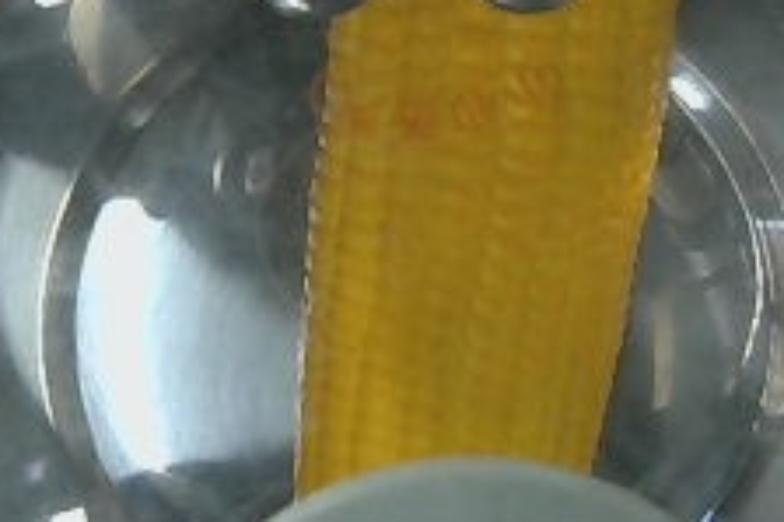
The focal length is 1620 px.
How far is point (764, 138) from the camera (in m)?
0.246
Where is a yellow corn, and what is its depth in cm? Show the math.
Pixel: (491, 138)
Endpoints: (320, 146), (646, 187)
Span in pixels = sqrt((646 - 320)^2 + (187 - 146)^2) = 329 px
True span ≈ 4.8 cm
Distance from the camera = focal length * true span / span in pixels = 1620 * 4.8 / 329 = 23.6 cm
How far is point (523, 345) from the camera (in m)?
0.234
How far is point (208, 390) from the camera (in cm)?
25.3
